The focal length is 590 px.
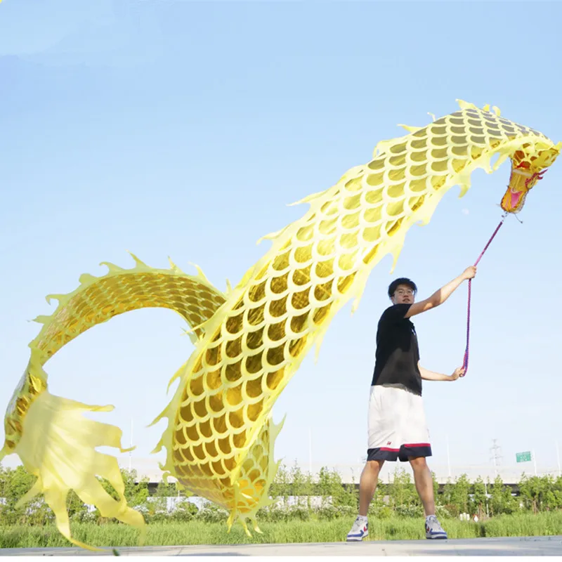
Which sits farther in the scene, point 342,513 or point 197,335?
point 342,513

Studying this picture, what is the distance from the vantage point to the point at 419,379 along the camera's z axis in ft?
11.4

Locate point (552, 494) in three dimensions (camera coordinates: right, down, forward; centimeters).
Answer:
(448, 352, 972)

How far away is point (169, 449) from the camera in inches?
115

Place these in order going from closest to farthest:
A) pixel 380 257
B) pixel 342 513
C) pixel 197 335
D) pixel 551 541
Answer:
1. pixel 380 257
2. pixel 551 541
3. pixel 197 335
4. pixel 342 513

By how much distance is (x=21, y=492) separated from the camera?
7.54m

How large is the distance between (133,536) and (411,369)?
9.84ft

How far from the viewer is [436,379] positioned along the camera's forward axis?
3.70 metres

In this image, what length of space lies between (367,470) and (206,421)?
3.79 feet

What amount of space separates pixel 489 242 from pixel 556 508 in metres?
7.69

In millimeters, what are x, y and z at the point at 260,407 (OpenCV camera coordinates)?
(-90, 564, 2635)

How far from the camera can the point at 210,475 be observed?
282 centimetres

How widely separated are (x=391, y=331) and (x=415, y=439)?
0.63m

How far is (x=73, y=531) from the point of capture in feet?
16.8

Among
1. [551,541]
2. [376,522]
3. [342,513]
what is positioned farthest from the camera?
[342,513]

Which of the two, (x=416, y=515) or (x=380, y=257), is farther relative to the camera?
(x=416, y=515)

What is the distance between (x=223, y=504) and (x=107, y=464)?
77 centimetres

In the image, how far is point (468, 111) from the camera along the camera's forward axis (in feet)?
10.8

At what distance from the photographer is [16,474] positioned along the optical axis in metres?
7.62

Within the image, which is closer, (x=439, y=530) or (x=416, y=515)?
(x=439, y=530)

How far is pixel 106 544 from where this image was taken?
187 inches

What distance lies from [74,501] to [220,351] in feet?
19.1

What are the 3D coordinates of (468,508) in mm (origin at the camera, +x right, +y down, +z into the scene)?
(2987, 3623, 9367)
